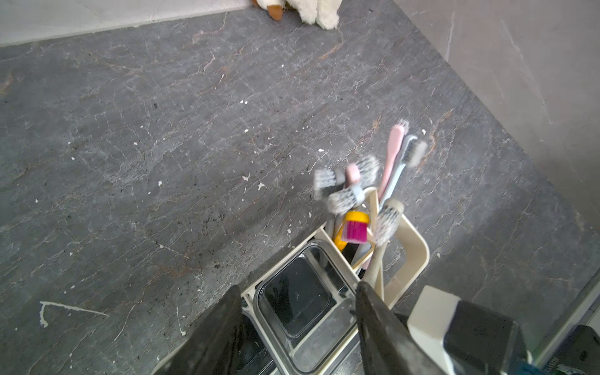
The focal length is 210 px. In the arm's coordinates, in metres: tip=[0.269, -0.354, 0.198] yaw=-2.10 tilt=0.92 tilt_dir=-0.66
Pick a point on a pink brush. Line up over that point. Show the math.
Pink brush: at (397, 137)
Spot straight below the gripper: (275, 290)
Error right in the image ≈ 0.067 m
Error up in the image ≈ 0.089 m
Image right, in the arm's axes = (cos(yaw), sin(yaw)) = (cos(-2.10), sin(-2.10)) = (-0.505, -0.863)
Image up, in the arm's axes = (-sin(yaw), cos(yaw)) = (0.863, -0.505)
Move = error right × image right + error up × image up = 0.067 × (-0.505, -0.863) + 0.089 × (0.863, -0.505) = (0.043, -0.103) m
Goal = tip + move = (0.269, -0.354) + (0.043, -0.103) = (0.312, -0.457) m
Distance to move = √(0.043² + (-0.103)²) = 0.112 m
Lined up to begin with (within 0.02 m)? 0.112 ≥ 0.02, so no
